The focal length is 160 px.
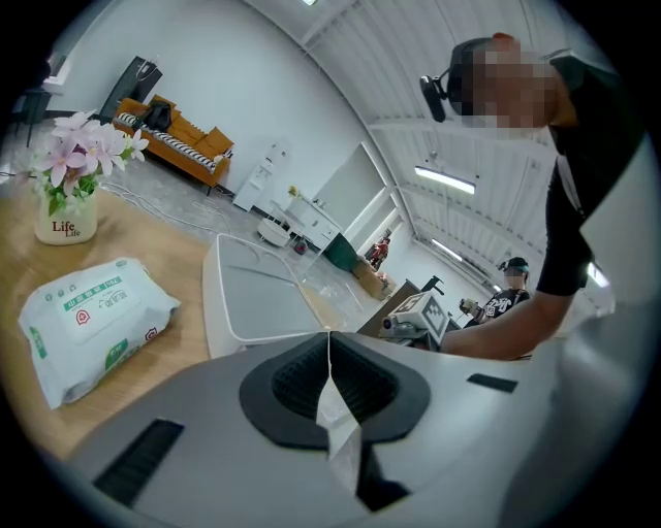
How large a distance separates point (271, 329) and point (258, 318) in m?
0.027

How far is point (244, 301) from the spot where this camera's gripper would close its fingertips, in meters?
0.198

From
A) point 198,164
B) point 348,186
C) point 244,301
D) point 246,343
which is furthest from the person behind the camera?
point 348,186

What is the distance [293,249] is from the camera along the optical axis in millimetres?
2738

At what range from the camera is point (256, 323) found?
21.9cm

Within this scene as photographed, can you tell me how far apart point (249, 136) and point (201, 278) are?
2.957m

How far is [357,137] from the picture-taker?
2971 mm

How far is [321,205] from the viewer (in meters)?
3.477

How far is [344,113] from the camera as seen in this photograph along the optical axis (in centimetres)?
251.1

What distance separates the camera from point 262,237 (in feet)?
6.739

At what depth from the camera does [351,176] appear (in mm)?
3558

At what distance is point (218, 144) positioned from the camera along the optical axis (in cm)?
176.8

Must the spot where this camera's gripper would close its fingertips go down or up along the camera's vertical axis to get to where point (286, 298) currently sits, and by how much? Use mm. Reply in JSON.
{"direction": "down", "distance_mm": 36}

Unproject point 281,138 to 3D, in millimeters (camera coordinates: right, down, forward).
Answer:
(-797, -2001, 2154)

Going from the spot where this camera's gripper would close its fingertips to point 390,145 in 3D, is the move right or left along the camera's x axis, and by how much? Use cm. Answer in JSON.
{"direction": "right", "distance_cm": 145.0}

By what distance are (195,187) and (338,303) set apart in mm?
2703

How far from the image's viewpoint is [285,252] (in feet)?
7.718

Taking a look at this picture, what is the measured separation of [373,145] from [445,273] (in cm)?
494.4

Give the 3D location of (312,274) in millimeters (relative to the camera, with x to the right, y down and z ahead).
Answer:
(-266, 262, 2430)

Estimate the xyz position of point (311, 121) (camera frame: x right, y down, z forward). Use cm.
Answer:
(-33.8, -260.4, 236.3)

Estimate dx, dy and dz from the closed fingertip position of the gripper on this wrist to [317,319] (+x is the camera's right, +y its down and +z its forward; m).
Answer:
(-0.035, 0.090, 0.238)

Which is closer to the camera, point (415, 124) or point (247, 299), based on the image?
point (247, 299)

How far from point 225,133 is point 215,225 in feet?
5.945

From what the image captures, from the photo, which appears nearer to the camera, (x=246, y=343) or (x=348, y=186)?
(x=246, y=343)

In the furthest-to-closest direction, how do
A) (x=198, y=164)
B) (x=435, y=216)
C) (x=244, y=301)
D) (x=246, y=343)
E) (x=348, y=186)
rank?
(x=435, y=216), (x=348, y=186), (x=198, y=164), (x=244, y=301), (x=246, y=343)

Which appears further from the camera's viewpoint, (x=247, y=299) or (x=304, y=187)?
(x=304, y=187)

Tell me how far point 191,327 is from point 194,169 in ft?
7.694
